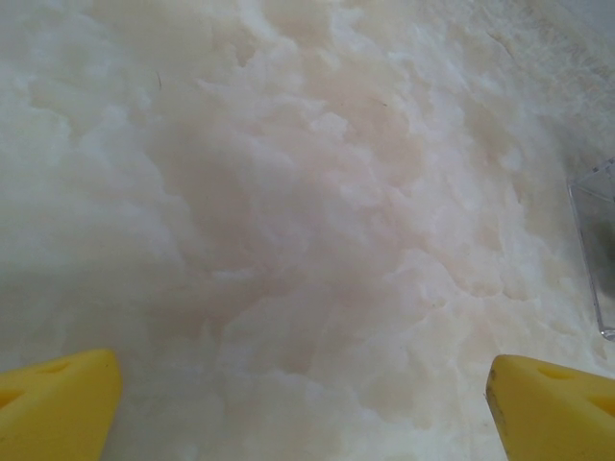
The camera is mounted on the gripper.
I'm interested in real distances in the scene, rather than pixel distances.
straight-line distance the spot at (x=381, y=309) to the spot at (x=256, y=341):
6 centimetres
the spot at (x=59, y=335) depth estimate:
10 centimetres
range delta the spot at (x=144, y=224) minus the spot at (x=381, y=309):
-3 centimetres
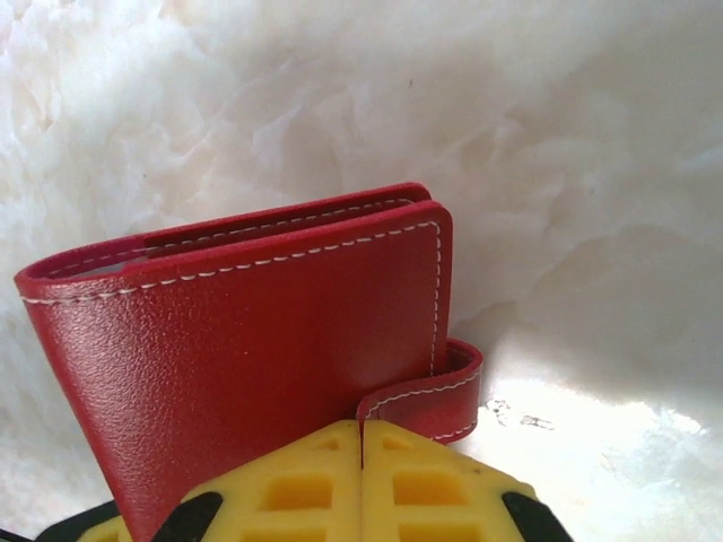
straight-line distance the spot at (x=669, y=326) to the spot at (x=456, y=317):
5 centimetres
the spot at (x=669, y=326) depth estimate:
9 centimetres
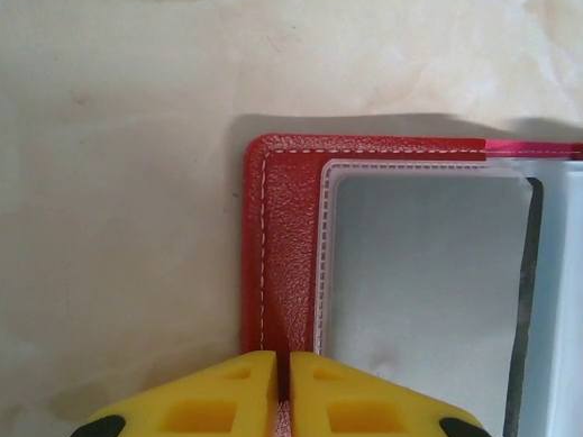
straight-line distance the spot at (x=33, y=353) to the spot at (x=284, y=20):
8 centimetres
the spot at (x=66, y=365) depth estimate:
8 centimetres
